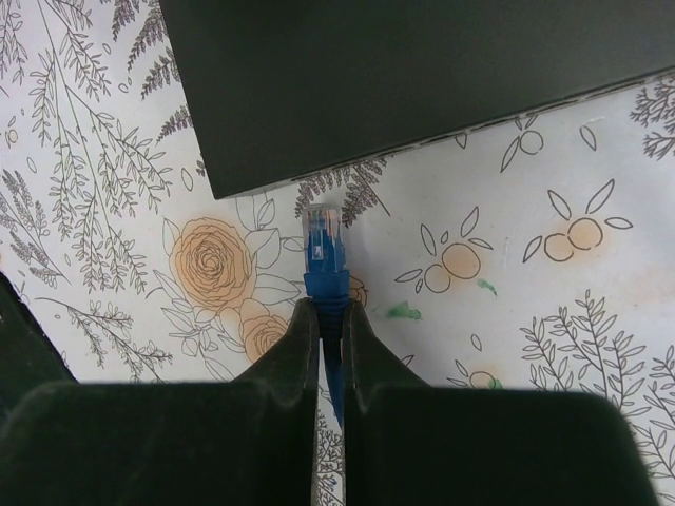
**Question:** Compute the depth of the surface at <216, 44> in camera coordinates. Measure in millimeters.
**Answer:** approx. 123 millimeters

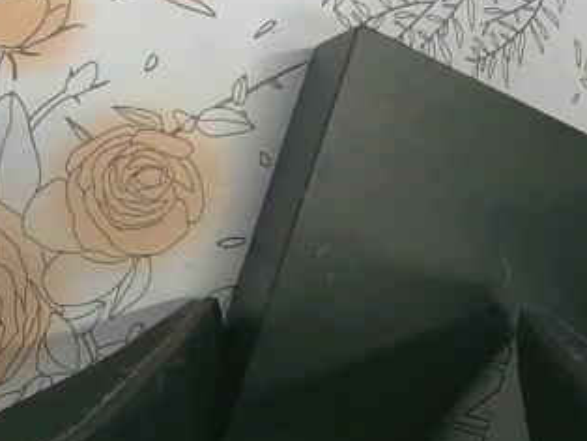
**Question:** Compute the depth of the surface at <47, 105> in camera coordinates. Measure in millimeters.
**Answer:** approx. 144 millimeters

